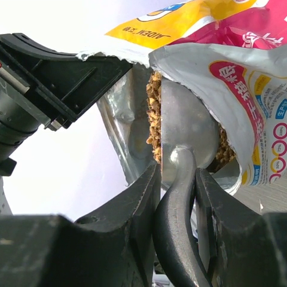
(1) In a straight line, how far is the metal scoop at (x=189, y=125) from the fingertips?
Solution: I'd put it at 34 mm.
